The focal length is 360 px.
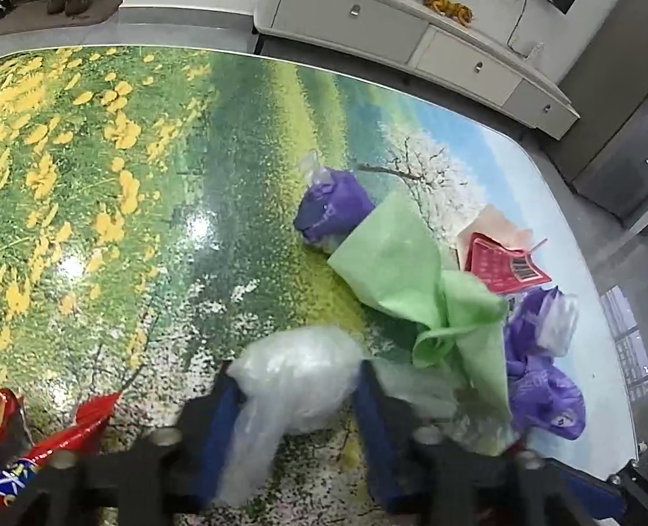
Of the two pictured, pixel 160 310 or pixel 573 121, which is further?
pixel 573 121

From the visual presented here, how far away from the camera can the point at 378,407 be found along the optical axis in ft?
0.29

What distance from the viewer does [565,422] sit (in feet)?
0.47

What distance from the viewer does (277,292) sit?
153 millimetres

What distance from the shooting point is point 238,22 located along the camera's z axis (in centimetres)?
127.4

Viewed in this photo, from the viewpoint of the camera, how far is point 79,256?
127mm

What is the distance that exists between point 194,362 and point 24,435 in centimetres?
7.6

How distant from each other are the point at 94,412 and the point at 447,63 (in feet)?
5.46

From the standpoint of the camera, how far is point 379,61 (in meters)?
1.30

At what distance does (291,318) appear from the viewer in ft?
0.48

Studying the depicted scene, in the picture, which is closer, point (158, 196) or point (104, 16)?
point (158, 196)

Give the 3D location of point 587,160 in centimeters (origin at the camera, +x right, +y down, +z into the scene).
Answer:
(156.0, -61.1, 159.0)

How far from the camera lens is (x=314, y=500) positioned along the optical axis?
11.0 cm

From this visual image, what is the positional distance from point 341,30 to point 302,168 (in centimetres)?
126.8

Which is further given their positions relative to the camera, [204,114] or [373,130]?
[373,130]

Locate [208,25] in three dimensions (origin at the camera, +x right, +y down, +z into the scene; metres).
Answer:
(-0.486, -1.070, 1.254)

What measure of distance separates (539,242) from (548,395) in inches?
6.56

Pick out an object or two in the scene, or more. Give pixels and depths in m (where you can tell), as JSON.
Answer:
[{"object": "red carton", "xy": [504, 264], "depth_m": 0.194}, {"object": "white TV cabinet", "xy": [406, 28], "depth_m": 1.159}, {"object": "table", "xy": [84, 189], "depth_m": 0.144}, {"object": "clear plastic bag", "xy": [297, 379]}]
